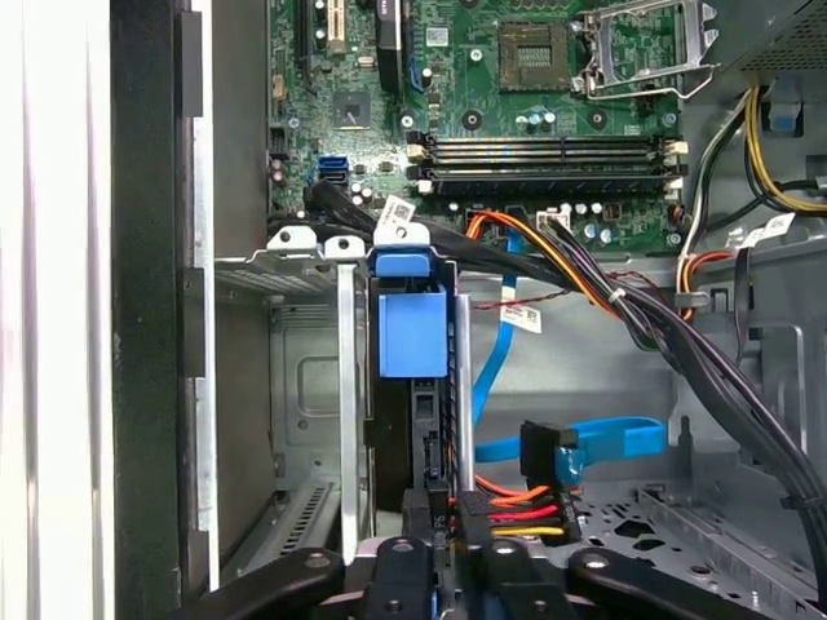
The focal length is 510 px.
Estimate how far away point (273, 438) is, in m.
0.306
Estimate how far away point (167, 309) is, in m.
0.143
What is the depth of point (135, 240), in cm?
14.4
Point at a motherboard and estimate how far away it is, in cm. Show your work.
Pixel: (449, 106)
Opposite edges: (269, 127), (680, 127)
Span in the image = 680 - 269 = 411 px
Actual span: about 24.6 cm
Distance = focal length * actual span / span in the image = 510 * 24.6 / 411 = 30.5 cm
